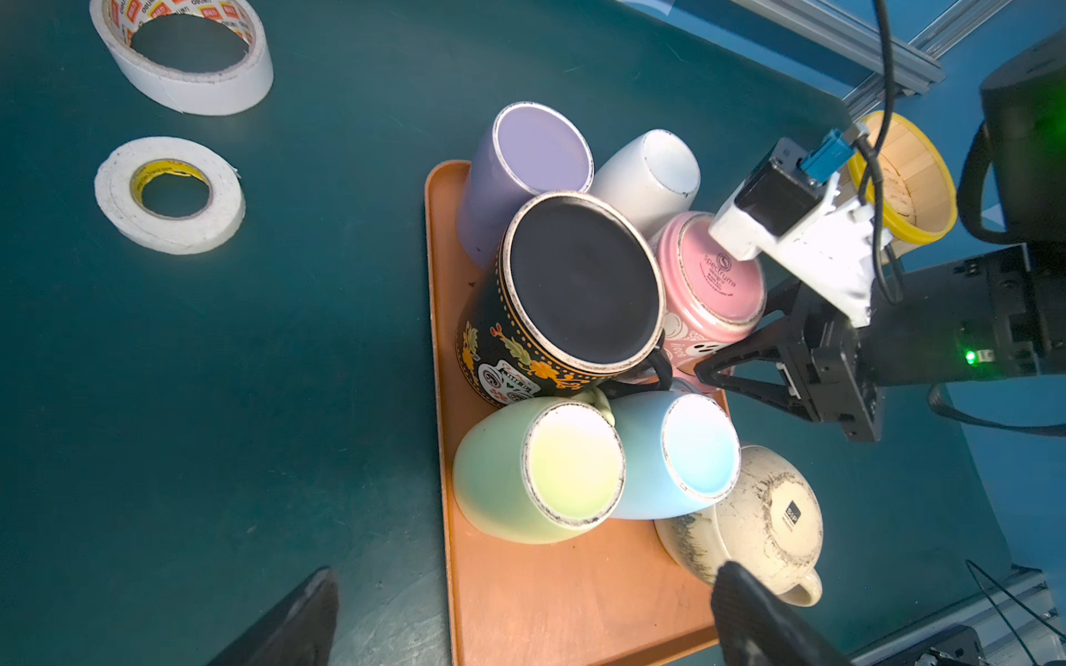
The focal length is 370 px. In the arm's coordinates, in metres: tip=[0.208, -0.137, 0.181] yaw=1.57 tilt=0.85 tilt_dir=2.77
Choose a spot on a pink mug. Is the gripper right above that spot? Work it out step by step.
Pink mug: at (713, 276)
Spot straight below the gripper: (428, 522)
Error right in the image ≈ 0.150 m
Error up in the image ≈ 0.137 m
Image right, in the arm's axes = (cos(yaw), sin(yaw)) = (cos(1.57), sin(1.57)) = (0.001, 1.000)
Image up, in the arm's axes = (-sin(yaw), cos(yaw)) = (-1.000, 0.001)
Move = error right × image right + error up × image up = 0.150 × (0.001, 1.000) + 0.137 × (-1.000, 0.001) = (-0.137, 0.150) m
Target = tip + move = (0.208, -0.137) + (-0.137, 0.150) = (0.071, 0.013) m
Distance to move = √((-0.137)² + 0.150²) = 0.203 m
Lined up (within 0.02 m)? 0.203 ≥ 0.02, so no
